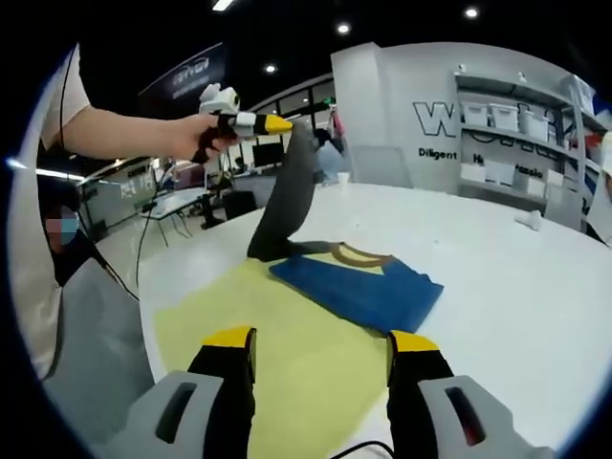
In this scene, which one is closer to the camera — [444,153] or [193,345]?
[193,345]

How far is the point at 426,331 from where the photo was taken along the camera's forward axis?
0.223 meters

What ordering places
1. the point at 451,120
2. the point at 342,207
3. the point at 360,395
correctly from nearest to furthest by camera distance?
the point at 360,395
the point at 342,207
the point at 451,120

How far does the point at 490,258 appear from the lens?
1.100ft

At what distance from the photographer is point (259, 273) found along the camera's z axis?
15.60 inches

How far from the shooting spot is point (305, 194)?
0.365 m

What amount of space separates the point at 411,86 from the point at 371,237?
2.633m

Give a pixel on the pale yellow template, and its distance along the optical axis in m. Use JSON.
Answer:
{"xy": [261, 364], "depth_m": 0.208}

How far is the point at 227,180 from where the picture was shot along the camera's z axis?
4369 millimetres

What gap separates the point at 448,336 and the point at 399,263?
186 millimetres

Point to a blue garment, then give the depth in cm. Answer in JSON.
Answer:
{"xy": [359, 287], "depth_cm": 32.3}

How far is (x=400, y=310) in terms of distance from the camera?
0.256 meters

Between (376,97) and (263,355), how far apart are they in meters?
2.857

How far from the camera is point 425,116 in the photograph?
6.375 feet

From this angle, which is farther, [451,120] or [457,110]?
[451,120]

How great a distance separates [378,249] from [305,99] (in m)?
4.293

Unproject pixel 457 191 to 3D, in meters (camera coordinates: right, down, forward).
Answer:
(1.747, -0.596, 2.037)

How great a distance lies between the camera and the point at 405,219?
0.591 metres

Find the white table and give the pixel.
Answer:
(535, 306)

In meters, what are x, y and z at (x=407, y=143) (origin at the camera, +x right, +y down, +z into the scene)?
(1.182, -1.247, 2.245)
